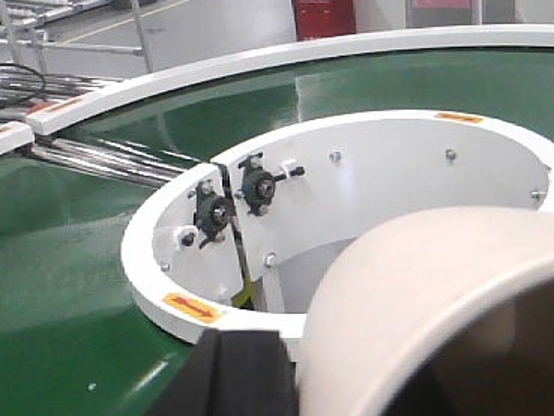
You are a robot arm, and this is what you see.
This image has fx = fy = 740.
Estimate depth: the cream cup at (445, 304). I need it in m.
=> 0.09
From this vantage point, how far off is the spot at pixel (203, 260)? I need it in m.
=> 1.15
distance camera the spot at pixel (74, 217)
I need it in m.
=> 1.17
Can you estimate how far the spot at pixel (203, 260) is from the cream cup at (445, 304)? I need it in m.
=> 1.07
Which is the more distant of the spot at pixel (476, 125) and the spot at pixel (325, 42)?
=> spot at pixel (325, 42)
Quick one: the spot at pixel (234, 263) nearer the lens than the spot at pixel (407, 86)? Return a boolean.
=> True
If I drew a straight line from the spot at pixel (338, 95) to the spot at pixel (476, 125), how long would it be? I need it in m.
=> 0.41
